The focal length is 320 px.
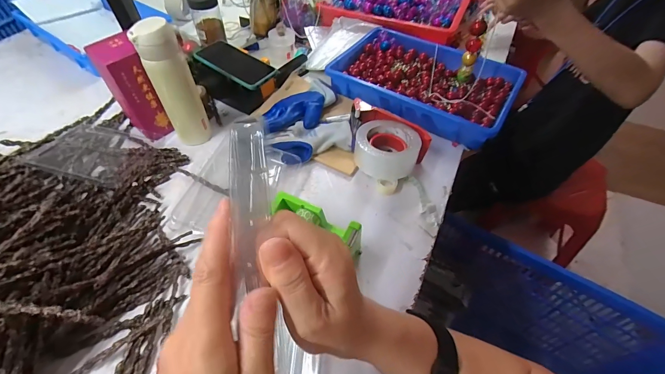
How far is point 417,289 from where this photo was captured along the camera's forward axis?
44.4 cm

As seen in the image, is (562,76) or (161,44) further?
(562,76)

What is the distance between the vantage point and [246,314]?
176 millimetres

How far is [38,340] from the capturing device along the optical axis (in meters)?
0.353

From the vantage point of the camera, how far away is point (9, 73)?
75.0cm

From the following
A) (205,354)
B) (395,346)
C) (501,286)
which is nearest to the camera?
(205,354)

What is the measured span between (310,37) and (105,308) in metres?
0.713

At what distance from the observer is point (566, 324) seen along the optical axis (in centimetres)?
89.9

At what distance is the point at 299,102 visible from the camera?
0.624m

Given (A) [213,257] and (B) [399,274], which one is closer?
(A) [213,257]

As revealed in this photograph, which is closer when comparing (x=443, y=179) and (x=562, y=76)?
(x=443, y=179)

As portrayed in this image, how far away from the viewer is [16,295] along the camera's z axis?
34.2 cm

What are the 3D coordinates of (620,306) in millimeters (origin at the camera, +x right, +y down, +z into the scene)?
(686, 284, 760)

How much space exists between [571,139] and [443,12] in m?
0.433

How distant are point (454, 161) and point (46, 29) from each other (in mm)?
1003

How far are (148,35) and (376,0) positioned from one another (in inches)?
21.87

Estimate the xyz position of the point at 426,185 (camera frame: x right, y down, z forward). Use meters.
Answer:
(0.166, -0.002, 0.564)

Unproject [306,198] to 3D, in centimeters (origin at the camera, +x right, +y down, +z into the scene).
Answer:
(-4.3, 2.0, 53.7)

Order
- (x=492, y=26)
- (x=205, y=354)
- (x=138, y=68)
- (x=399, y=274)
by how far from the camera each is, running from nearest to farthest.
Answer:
(x=205, y=354) < (x=399, y=274) < (x=138, y=68) < (x=492, y=26)

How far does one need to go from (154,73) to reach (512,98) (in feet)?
2.080

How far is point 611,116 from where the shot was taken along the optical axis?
0.602 metres

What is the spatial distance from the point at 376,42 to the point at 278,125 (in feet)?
1.146

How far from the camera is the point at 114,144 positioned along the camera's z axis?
1.973ft
